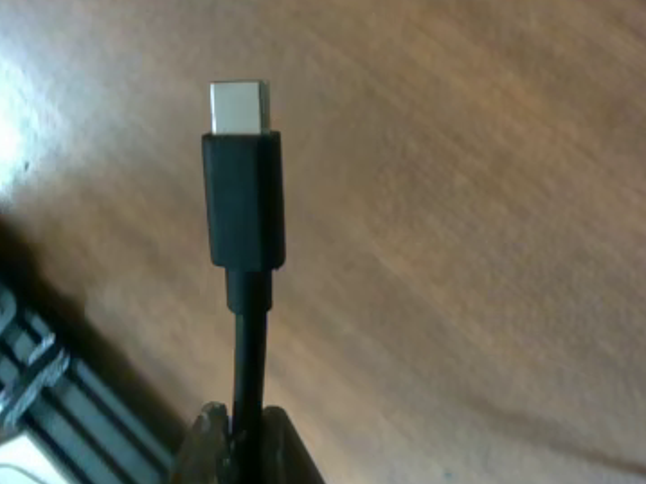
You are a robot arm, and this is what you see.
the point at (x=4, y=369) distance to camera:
32.6 centimeters
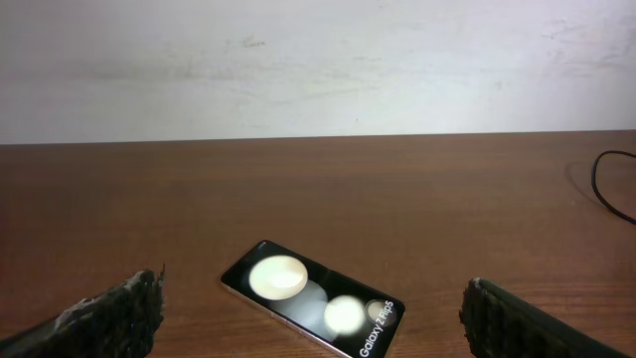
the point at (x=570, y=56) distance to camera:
59.1 centimeters
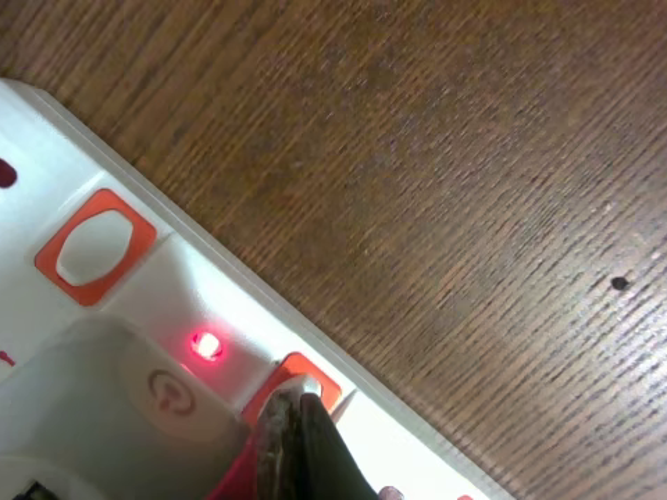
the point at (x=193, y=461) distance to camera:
7.3 centimeters
